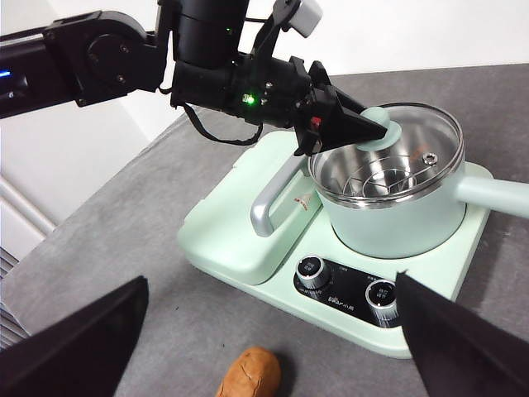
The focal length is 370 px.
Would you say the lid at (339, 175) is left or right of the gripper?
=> Right!
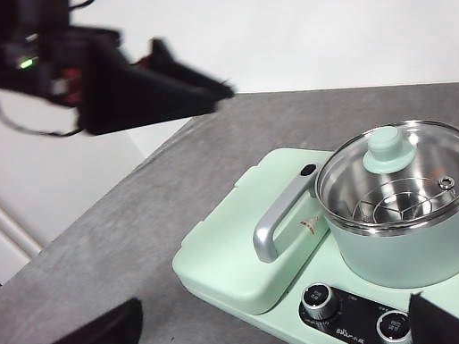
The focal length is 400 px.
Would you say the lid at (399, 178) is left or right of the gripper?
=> Right!
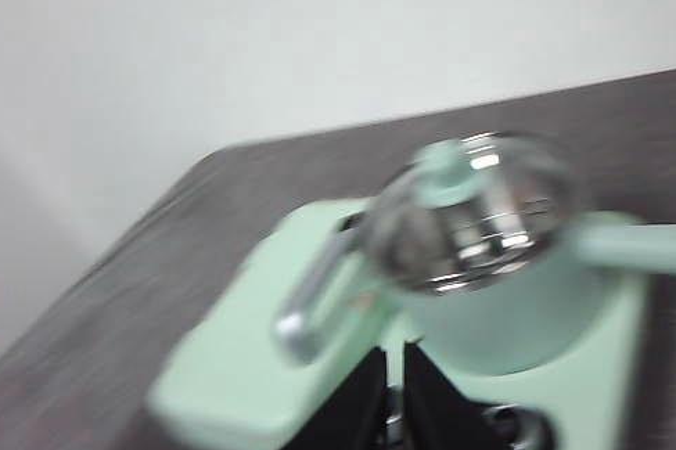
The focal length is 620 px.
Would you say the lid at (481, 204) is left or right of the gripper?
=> Right!
